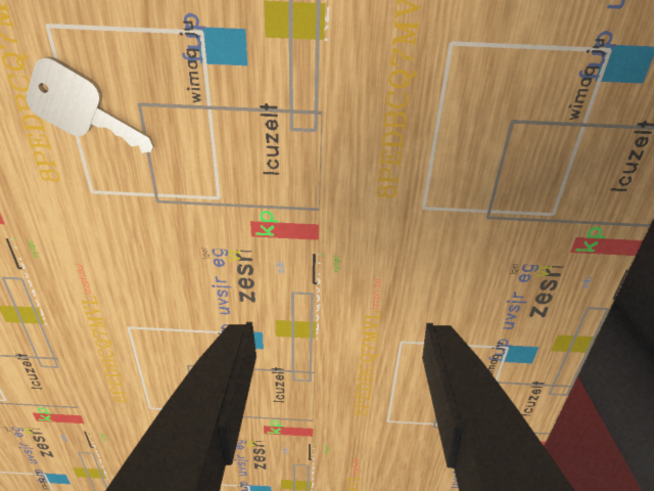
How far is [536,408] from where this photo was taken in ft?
0.93

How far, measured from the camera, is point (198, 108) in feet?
0.62

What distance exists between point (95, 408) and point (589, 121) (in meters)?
0.33

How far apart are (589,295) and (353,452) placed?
187 mm

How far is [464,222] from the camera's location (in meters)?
0.21

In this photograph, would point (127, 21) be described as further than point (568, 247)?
No

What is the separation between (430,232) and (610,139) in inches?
3.34

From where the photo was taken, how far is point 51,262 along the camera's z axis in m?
0.24

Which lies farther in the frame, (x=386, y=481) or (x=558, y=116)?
(x=386, y=481)

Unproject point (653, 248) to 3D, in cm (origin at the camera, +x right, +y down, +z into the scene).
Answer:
(41.4, 0.3, 56.7)

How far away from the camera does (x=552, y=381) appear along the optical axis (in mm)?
269

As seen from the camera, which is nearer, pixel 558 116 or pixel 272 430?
pixel 558 116

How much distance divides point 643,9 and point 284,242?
6.79 inches

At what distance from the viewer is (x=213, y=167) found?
204mm

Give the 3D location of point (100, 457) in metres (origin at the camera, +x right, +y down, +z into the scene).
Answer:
(-0.167, 0.156, 0.330)

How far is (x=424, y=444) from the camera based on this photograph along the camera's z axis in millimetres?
307

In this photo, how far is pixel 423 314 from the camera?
246 millimetres
